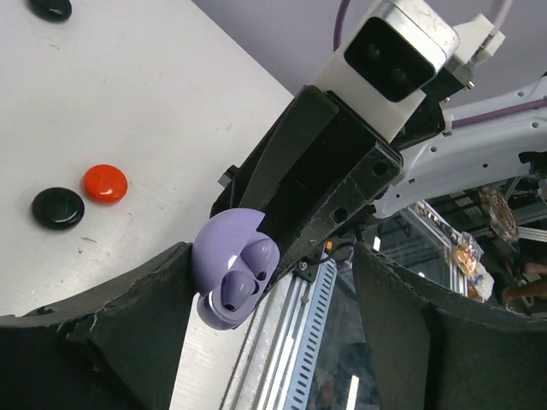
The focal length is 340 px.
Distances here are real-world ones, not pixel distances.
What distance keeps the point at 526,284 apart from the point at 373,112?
320.1cm

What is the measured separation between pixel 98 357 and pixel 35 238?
13.84 inches

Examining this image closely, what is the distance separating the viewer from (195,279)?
0.135m

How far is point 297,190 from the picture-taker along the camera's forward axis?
0.689 ft

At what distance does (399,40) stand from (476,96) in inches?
24.87

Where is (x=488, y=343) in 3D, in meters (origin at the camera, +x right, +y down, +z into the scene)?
(0.034, 0.021, 0.052)

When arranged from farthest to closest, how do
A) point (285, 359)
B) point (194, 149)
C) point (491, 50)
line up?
point (194, 149) → point (285, 359) → point (491, 50)

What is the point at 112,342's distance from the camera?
0.074 meters

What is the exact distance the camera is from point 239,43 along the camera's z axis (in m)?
0.710

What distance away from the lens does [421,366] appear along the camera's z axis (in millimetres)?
77

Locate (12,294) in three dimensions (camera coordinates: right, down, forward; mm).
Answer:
(-253, 83, 320)

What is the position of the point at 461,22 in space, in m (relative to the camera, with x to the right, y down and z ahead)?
(0.321, -0.319, 0.569)

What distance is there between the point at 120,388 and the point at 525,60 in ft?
2.538

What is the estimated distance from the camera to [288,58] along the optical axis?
70.7 cm

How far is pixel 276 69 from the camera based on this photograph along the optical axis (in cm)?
73.4

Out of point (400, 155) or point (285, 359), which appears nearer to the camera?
point (400, 155)

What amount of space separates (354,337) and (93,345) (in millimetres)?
576

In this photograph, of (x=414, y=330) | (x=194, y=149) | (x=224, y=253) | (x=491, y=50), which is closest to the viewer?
(x=414, y=330)

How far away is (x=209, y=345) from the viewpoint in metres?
0.419

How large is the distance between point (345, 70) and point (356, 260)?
11.1 centimetres

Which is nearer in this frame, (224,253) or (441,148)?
(224,253)

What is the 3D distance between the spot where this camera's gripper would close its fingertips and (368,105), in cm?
10.4

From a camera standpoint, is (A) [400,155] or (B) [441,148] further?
(B) [441,148]

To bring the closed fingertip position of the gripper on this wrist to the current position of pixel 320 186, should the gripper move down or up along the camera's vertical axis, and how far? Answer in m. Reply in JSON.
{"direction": "up", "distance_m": 0.031}

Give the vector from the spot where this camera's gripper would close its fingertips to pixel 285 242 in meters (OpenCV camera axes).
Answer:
(0.006, 0.000, 0.030)

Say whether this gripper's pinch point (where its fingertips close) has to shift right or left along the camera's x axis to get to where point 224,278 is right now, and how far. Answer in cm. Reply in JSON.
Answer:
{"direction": "left", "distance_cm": 2.1}

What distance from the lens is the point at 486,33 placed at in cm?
16.0
